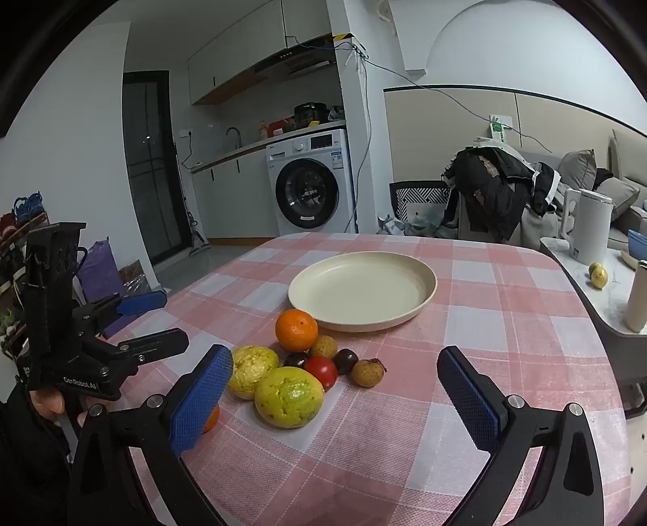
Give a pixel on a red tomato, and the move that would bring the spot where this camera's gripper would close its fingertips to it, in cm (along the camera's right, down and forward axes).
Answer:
(322, 371), offset (-1.2, 4.2, 7.3)

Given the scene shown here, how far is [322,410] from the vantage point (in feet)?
0.622

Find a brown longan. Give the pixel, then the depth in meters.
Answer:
(367,373), 0.200 meters

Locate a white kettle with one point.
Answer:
[590,227]

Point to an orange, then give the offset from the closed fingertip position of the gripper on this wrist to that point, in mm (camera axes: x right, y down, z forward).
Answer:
[296, 330], offset (-36, 10, 94)

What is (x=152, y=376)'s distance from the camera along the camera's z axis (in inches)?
9.07

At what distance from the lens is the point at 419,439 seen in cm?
15.1

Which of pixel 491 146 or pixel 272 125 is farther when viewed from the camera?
pixel 272 125

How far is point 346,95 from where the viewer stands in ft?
4.414

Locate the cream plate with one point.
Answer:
(425, 289)

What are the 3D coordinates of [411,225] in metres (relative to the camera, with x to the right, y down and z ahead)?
(0.580, -0.411, 1.796)

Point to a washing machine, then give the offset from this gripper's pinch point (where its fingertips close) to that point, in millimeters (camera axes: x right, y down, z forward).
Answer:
(309,184), offset (-180, -723, 1570)

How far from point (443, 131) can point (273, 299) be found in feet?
6.507

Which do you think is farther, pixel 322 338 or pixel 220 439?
pixel 322 338

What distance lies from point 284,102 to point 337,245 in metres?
2.132

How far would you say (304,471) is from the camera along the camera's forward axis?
13.9cm

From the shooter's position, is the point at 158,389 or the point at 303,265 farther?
the point at 303,265

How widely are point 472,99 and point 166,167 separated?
2998mm

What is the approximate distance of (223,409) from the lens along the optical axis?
0.194 m

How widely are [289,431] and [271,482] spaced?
0.048m

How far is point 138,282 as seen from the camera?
4.282 ft

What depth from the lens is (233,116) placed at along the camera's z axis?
2158 millimetres

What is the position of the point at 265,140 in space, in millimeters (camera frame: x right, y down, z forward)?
(-547, -1104, 1694)
